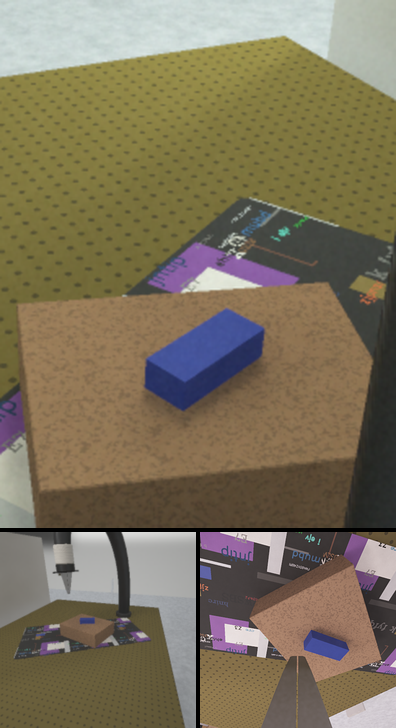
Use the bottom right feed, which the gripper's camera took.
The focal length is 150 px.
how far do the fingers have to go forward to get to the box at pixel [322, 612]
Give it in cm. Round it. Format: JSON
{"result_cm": 11}
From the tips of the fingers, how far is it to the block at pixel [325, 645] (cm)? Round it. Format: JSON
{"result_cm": 13}
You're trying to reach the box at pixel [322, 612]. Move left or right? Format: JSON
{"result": "right"}
